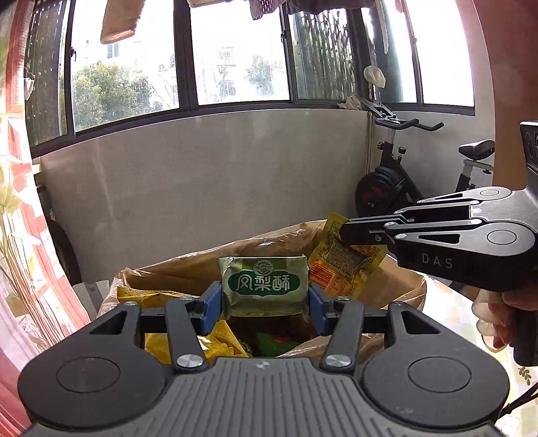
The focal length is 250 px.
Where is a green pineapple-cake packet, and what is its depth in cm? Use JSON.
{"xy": [264, 284], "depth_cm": 14.3}
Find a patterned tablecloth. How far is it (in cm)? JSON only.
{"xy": [454, 313], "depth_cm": 40.1}
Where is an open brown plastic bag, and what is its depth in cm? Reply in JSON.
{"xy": [188, 269], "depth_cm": 31.3}
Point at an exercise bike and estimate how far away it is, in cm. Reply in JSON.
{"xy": [397, 182], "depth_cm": 141.3}
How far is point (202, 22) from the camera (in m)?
1.151
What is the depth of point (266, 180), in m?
1.545
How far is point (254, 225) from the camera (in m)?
1.601
